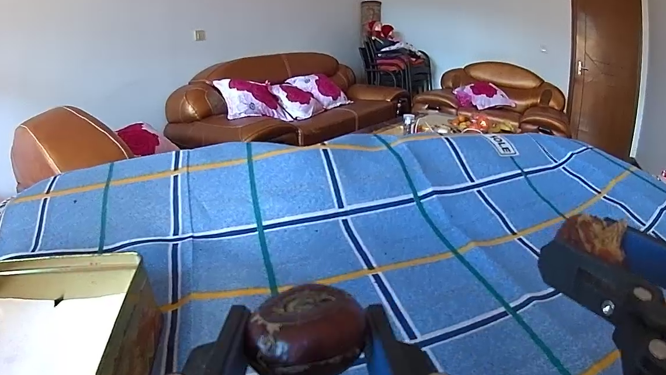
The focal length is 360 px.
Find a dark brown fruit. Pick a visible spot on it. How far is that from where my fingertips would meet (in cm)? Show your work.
Where the fingertips would meet: pixel (306, 318), depth ≈ 13.1 cm
Dark brown fruit: pixel (305, 336), depth ≈ 9.5 cm
Ahead = object depth - fingertip depth = 9.5 - 13.1 = -3.6 cm
Right of the fingertips ≈ 0.0 cm
Down from the fingertips ≈ -0.4 cm
Distance = sqrt(ahead^2 + right^2 + down^2) = sqrt((-3.6)^2 + 0.0^2 + (-0.4)^2) = 3.6 cm
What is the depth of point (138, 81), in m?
2.231
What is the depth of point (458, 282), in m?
0.255
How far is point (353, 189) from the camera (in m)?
0.342
